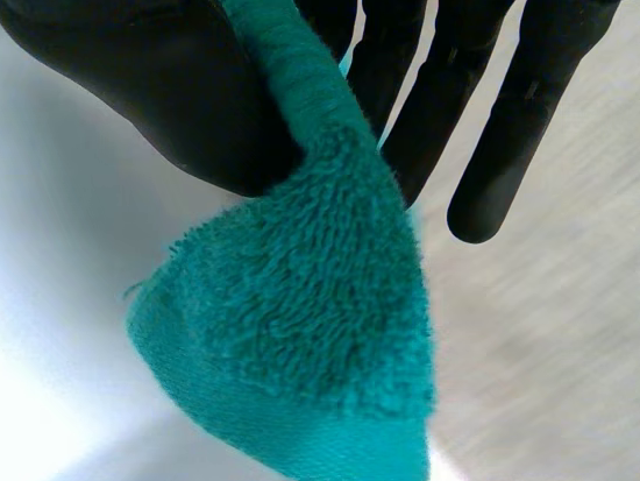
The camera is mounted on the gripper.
the point at column 442, row 372 distance to camera (m): 0.551
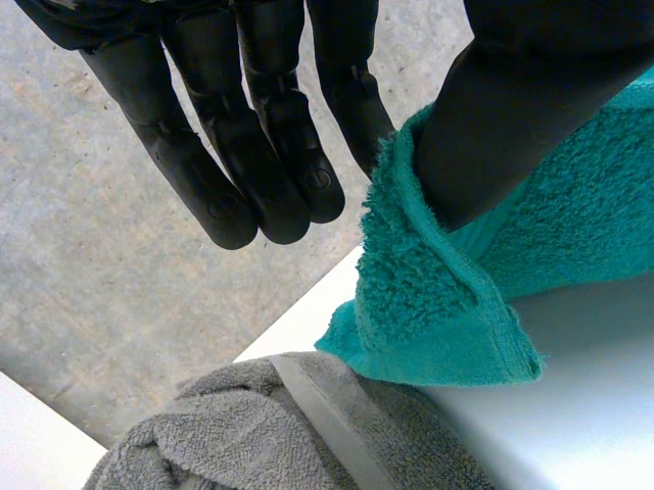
the point at column 4, row 213 distance to camera (m): 0.488
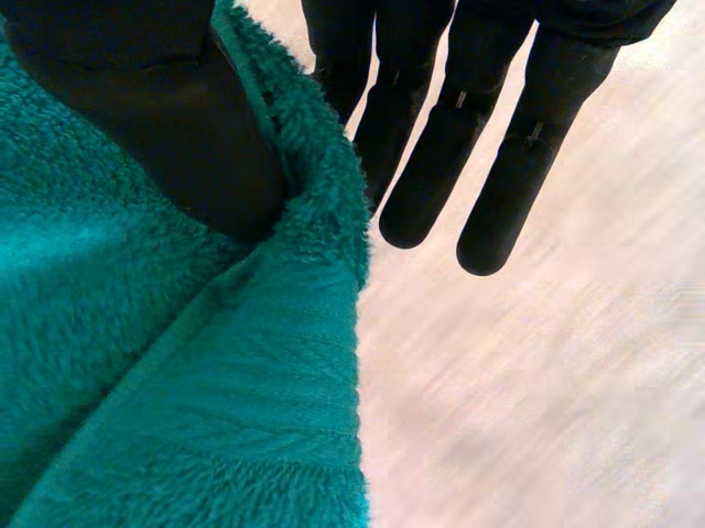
the point at column 432, row 502 distance to camera (m): 0.447
